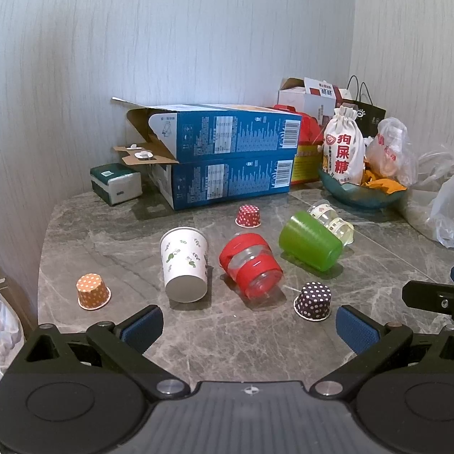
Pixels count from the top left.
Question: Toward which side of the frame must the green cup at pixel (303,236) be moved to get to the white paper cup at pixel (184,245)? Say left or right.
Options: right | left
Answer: left

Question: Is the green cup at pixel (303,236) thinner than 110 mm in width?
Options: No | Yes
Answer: Yes

